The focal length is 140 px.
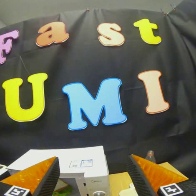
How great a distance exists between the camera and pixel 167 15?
820mm

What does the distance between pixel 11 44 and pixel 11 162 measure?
0.920 m

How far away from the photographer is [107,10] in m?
0.819

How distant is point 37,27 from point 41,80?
47.1 centimetres

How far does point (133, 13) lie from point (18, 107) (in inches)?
44.93

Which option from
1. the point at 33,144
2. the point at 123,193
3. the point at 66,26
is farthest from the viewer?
the point at 66,26

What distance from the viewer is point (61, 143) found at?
0.701 m

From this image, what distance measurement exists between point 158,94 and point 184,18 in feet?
2.429

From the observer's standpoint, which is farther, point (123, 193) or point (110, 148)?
point (110, 148)

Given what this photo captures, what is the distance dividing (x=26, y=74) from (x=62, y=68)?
0.775ft

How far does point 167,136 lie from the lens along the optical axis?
2.391 ft

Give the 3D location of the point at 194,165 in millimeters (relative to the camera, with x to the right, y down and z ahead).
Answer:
(700, 532, 634)

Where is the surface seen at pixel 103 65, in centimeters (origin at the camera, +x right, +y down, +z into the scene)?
(3.2, -21.9, 76.3)

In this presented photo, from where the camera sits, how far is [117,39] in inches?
30.97

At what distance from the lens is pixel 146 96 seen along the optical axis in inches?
30.28

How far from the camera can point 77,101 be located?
73.3 centimetres

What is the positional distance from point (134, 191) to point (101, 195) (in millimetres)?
210

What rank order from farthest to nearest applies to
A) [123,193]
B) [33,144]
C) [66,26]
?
1. [66,26]
2. [33,144]
3. [123,193]

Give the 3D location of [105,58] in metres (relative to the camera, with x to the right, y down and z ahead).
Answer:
(0.046, -0.271, 0.767)

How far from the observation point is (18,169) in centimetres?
37.4

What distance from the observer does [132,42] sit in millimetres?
795

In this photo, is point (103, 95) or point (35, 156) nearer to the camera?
point (35, 156)
